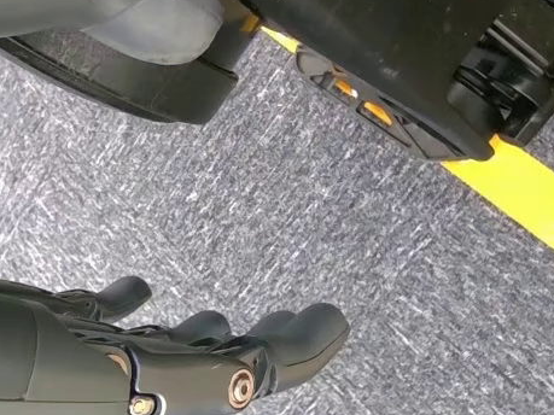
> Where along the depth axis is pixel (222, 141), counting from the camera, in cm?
around 72 centimetres
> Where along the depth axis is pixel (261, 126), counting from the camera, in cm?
around 70 centimetres
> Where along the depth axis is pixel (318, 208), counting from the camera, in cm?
around 66 centimetres
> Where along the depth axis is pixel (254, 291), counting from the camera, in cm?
around 71 centimetres
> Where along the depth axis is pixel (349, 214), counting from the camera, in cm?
around 65 centimetres
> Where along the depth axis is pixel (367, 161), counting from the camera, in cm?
around 63 centimetres
